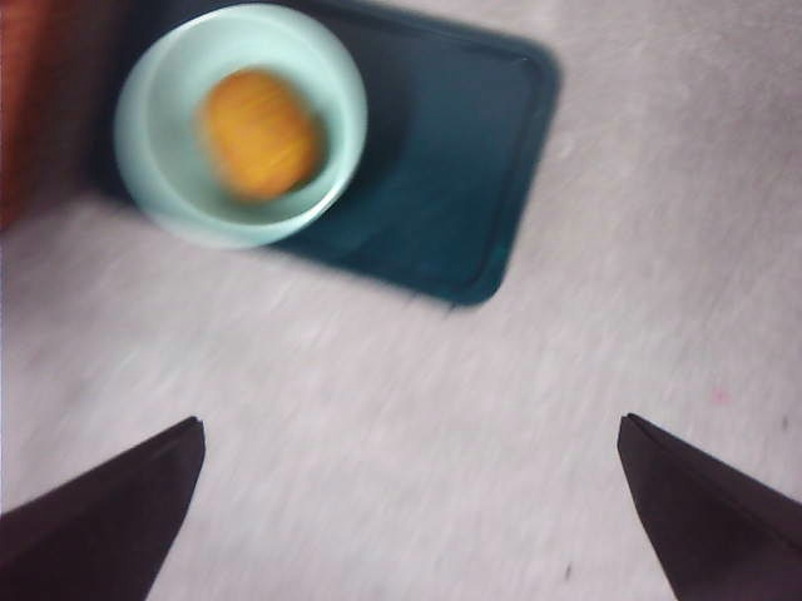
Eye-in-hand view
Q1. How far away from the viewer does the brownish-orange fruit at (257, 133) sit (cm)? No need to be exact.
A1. 31 cm.

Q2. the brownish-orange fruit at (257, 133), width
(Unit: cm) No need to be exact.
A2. 6 cm.

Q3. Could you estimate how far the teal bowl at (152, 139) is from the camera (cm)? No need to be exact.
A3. 30 cm.

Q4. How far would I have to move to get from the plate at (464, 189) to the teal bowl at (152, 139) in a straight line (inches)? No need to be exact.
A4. 7 in.

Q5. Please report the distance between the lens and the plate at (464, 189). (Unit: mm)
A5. 338 mm.

